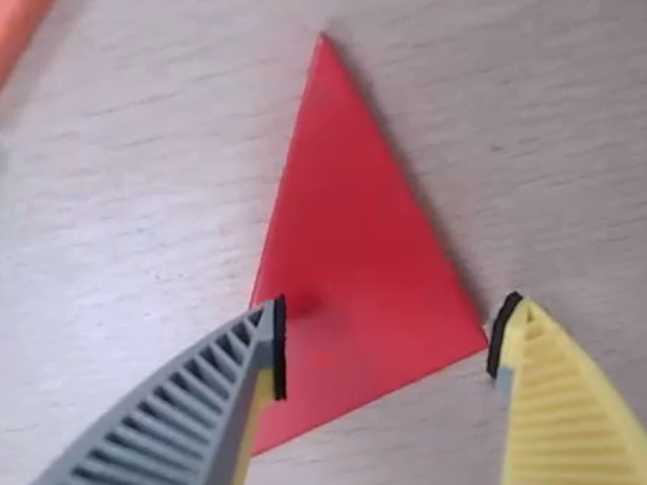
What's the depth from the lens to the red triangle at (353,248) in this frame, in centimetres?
12.9
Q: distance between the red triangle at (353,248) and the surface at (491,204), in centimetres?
2.9
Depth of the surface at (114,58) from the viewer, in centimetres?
12.1
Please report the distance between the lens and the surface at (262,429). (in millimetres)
145
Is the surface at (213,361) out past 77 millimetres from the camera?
yes
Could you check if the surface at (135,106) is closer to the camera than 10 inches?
yes
